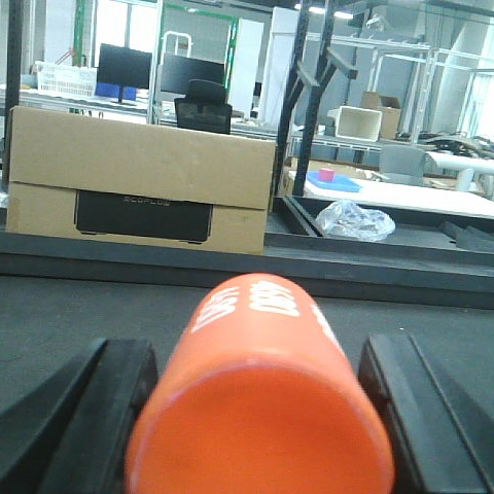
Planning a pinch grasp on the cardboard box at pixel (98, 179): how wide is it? 8.3 in.
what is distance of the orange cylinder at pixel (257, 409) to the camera 3.5 in.
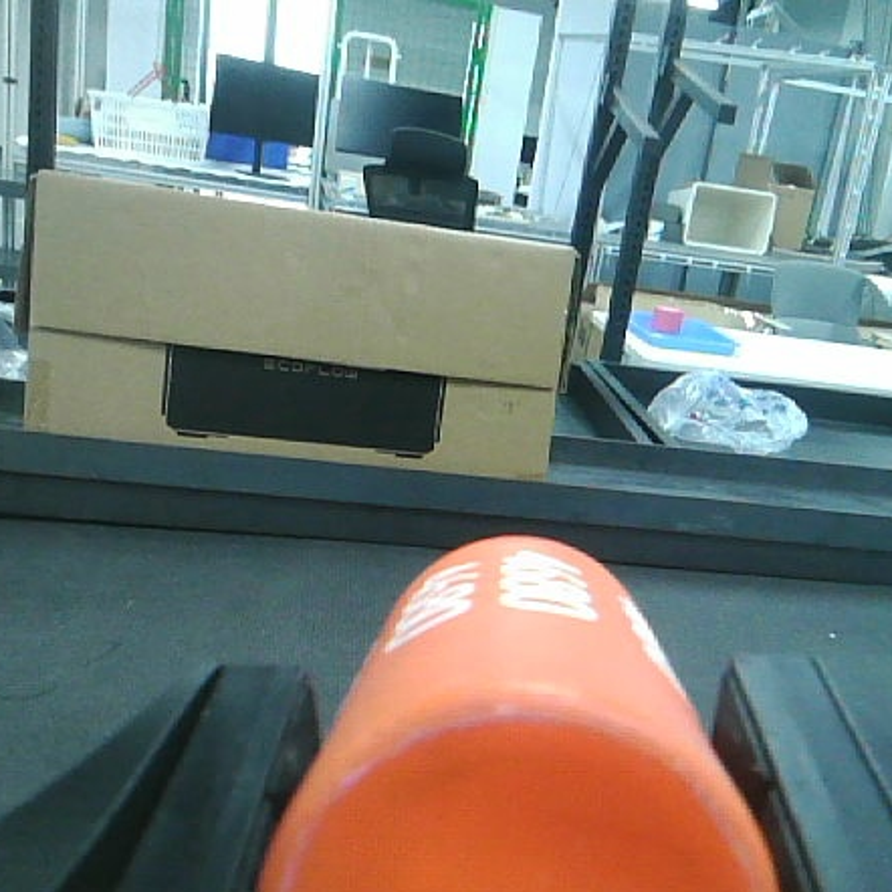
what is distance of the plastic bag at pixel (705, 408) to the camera 66.7 in.
